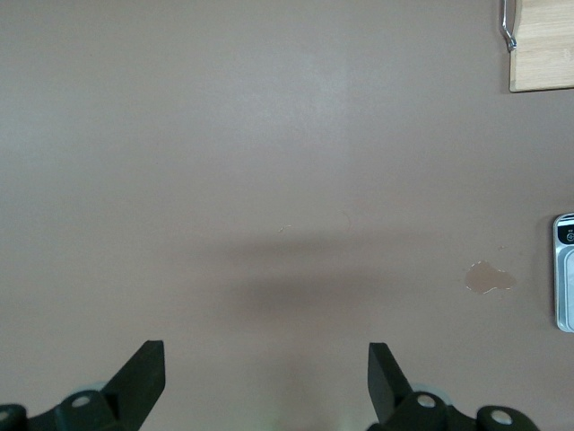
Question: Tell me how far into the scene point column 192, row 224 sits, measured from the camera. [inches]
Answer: ~23.8 inches

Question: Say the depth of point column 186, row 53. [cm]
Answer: ~55.8 centimeters

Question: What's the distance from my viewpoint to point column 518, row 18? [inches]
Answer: ~20.5 inches

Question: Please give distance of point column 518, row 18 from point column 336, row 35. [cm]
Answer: ~27.3 centimeters

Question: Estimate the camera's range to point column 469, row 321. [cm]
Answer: ~60.8 centimeters

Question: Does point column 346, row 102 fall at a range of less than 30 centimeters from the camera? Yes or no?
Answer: no

